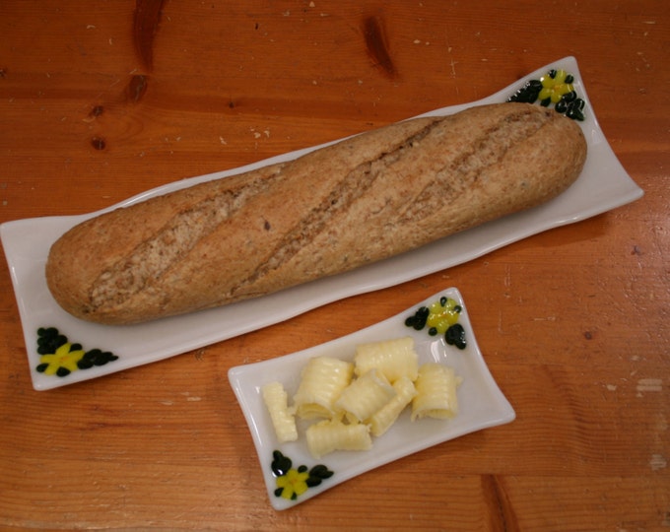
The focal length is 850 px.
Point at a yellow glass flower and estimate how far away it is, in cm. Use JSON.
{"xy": [62, 360], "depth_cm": 44.8}
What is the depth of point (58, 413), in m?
0.460
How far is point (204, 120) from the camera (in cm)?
52.6
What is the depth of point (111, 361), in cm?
45.3
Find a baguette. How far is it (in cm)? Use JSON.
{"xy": [313, 214], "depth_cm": 45.0}
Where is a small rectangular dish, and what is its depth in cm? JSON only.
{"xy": [398, 435], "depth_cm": 43.8}
